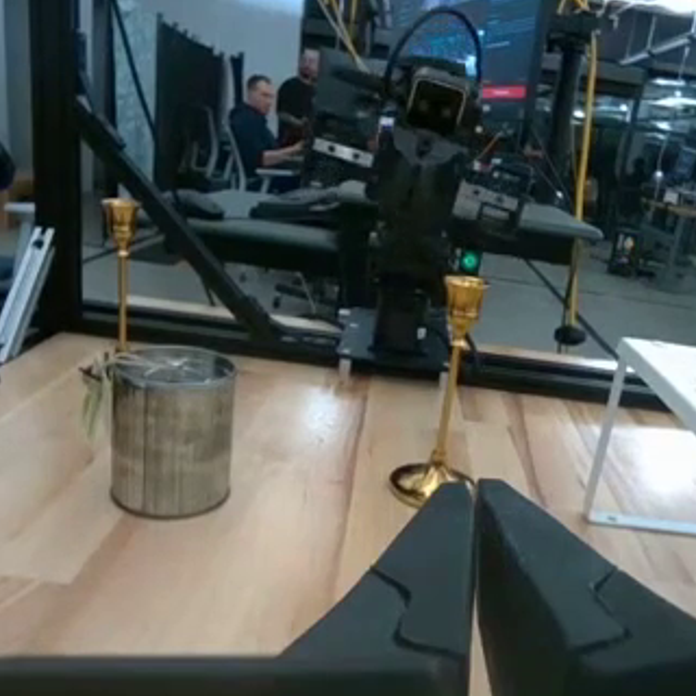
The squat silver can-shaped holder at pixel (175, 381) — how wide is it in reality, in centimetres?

Somewhere near 7 centimetres.

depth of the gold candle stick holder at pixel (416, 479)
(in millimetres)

Depth: 531 millimetres.

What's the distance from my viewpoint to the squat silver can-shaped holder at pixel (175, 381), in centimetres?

Maybe 43 centimetres.

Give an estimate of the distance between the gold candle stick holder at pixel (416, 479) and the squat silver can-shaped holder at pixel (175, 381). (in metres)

About 0.19 metres apart.

